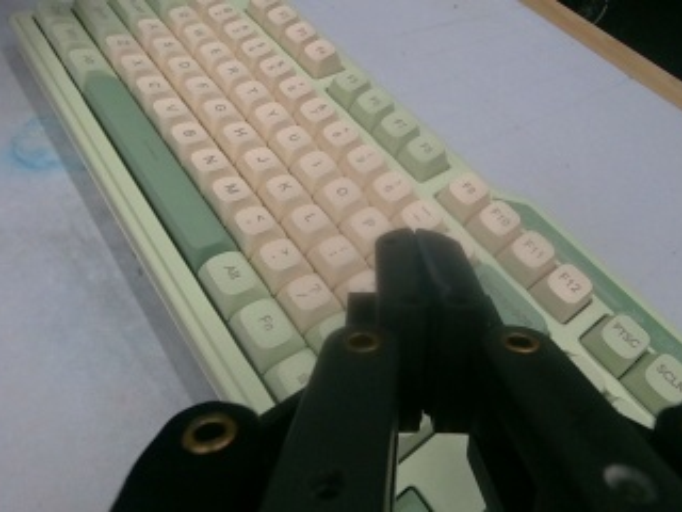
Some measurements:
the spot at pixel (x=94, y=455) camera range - 6.0 in.
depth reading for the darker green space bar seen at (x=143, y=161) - 7.6 in.
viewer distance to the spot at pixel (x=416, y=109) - 11.4 in.
